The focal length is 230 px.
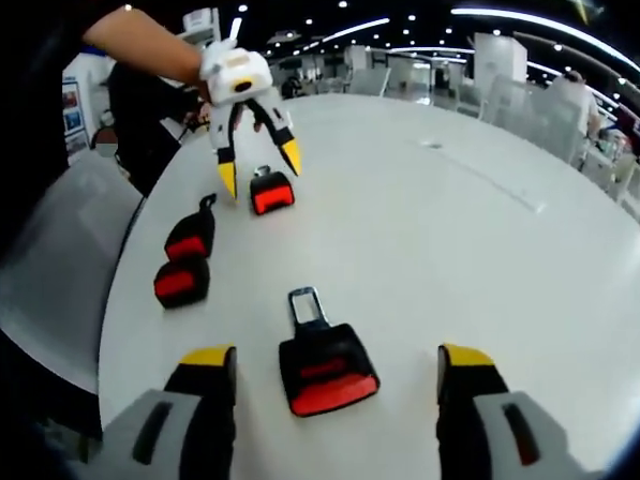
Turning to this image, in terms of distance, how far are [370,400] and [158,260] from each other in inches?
10.60

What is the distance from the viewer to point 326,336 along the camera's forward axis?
11.7 cm

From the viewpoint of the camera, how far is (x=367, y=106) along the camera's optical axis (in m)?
0.816

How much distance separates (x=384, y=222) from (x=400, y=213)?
0.084 ft

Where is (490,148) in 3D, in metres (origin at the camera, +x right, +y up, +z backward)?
(0.421, 0.235, -0.414)

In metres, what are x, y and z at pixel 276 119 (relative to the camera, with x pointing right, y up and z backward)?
(-0.057, 0.156, -0.260)

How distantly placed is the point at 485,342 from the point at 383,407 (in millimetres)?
87

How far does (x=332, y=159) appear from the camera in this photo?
0.375 m

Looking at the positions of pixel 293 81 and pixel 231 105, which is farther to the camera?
pixel 293 81

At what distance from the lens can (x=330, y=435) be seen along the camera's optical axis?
0.306ft

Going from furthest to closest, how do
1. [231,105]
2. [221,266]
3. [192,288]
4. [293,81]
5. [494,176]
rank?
[293,81] > [494,176] > [231,105] > [221,266] > [192,288]

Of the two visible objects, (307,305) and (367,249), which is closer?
(307,305)

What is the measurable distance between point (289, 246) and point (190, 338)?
12.5cm

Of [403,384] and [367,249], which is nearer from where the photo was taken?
[403,384]

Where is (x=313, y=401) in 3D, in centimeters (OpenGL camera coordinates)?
(-0.4, -7.6, -8.7)

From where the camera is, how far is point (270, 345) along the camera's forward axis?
143mm

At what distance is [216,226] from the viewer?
26.1 centimetres

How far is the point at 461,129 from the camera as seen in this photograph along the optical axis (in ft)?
1.741

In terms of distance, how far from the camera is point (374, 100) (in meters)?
0.992

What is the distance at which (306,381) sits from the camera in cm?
9.2

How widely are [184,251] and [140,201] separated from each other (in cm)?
34.5

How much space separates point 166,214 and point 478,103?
10.748 ft

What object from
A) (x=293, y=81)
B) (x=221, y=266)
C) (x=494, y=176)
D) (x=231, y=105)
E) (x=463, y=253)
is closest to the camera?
(x=463, y=253)
